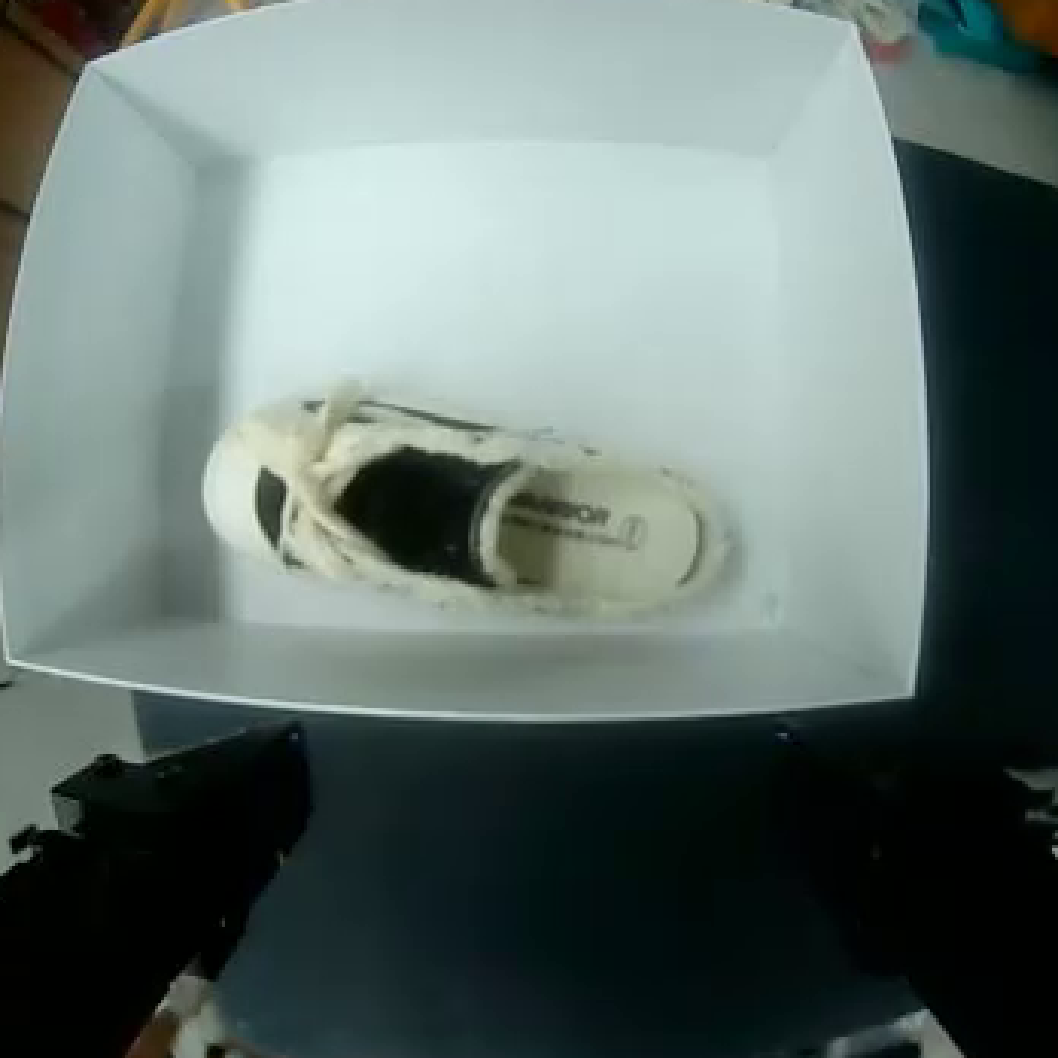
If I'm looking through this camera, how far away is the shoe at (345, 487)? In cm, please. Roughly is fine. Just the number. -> 28
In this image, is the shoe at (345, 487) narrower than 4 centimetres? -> no
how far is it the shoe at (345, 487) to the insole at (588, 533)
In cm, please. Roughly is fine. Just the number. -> 12
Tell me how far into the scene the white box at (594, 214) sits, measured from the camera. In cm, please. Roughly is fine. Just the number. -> 34
